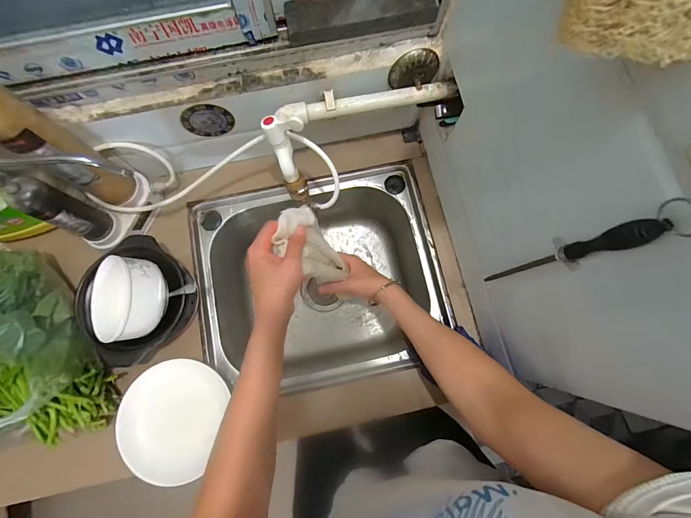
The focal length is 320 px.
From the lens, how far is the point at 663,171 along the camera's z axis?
0.210 metres

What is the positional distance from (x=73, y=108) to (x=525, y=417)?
0.669m

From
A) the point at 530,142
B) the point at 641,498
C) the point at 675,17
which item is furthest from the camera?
the point at 530,142

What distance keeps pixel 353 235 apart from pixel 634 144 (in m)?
0.592

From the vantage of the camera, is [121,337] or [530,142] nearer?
[530,142]

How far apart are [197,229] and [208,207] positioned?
47 mm

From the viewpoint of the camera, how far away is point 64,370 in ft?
1.502

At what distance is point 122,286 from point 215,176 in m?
0.268

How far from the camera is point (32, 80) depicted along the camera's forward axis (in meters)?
0.425

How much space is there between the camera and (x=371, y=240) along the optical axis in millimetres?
777

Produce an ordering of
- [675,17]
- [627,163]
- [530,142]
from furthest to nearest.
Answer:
[530,142], [627,163], [675,17]

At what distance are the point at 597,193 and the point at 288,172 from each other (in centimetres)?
34.7

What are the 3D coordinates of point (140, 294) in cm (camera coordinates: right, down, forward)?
(-28.6, 5.0, 45.4)

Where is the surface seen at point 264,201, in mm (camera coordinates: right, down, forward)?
(-154, -110, 622)

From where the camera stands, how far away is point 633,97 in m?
0.222

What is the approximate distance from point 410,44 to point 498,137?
202mm

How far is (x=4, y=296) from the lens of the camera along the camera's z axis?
0.448 metres

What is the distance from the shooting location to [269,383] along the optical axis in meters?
0.361

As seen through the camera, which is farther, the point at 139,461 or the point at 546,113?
the point at 139,461

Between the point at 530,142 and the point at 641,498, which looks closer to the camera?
the point at 641,498

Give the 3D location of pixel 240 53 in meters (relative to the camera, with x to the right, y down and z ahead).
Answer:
(-0.145, -0.284, 0.447)

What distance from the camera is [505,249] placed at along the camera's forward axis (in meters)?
0.421

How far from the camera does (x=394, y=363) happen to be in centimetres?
60.9
